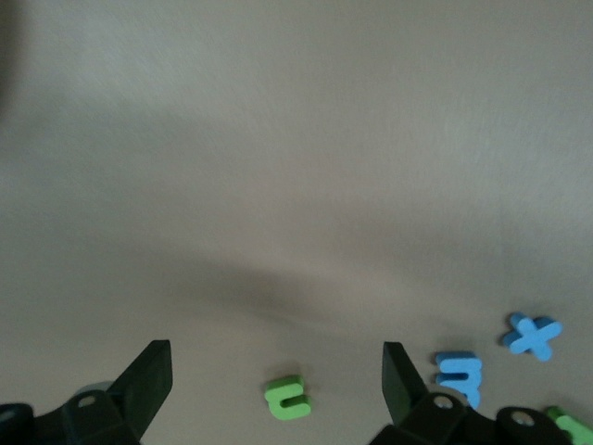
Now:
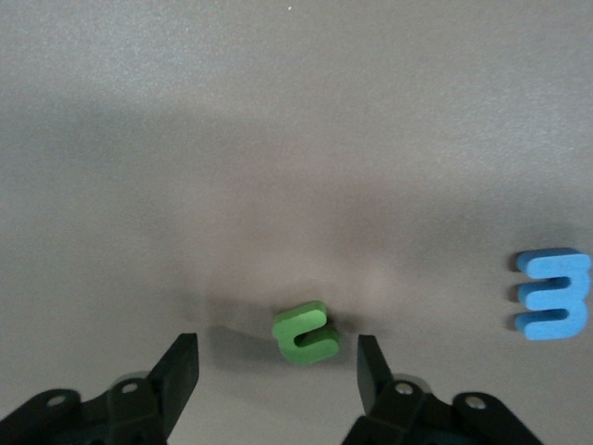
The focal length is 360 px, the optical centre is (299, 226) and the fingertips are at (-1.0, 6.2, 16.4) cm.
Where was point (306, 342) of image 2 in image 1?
[288, 404]
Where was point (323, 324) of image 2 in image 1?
[301, 393]
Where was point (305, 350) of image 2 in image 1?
[287, 410]
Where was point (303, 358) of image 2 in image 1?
[285, 415]
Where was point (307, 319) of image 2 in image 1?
[289, 389]
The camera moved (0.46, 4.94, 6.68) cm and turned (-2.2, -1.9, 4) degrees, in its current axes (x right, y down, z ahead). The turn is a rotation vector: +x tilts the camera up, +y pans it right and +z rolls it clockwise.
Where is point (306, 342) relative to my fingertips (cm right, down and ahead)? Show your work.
Same point in image 1: (288, 404)
Lens distortion: small
With the camera's turn undone = (288, 404) rotated by (2.2, 1.9, -4) degrees = (312, 387)
Parallax in y = 387 − 342 = 45 px
Pixels from centre = 387 − 226 = 161 px
Depth = (focal length × move down − pixels from centre × move ahead) / parallax = (360 × 4.94 − 161 × 6.68) / 45 = (1778.4 − 1075.48) / 45 = 702.92 / 45 = 15.6 cm
Right of the camera = (x − centre x) × depth / focal length = (306 − 299) × 15.6 / 360 = 0.3 cm
Down from the camera = (y − centre y) × depth / focal length = (342 − 226) × 15.6 / 360 = 5.0 cm
Offset = (right, down, depth) − fingertips = (0.3, 5.0, 15.6) − (-1.0, 6.2, 16.4) = (1.3, -1.2, -0.8) cm
Between the fingers? maybe
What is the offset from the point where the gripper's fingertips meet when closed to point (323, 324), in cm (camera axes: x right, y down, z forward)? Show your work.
Same point in image 1: (301, 393)
Lens distortion: small
With the camera's turn undone = (301, 393) rotated by (2.2, 1.9, -4) degrees = (324, 376)
Parallax in y = 376 − 324 = 52 px
Pixels from centre = 376 − 226 = 150 px
Depth = (focal length × move down − pixels from centre × move ahead) / parallax = (360 × 4.94 − 150 × 6.68) / 52 = (1778.4 − 1002) / 52 = 776.4 / 52 = 14.9 cm
Right of the camera = (x − centre x) × depth / focal length = (323 − 299) × 14.9 / 360 = 1.0 cm
Down from the camera = (y − centre y) × depth / focal length = (324 − 226) × 14.9 / 360 = 4.1 cm
Offset = (right, down, depth) − fingertips = (1.0, 4.1, 14.9) − (-1.0, 6.2, 16.4) = (2.0, -2.1, -1.5) cm
Between the fingers? no
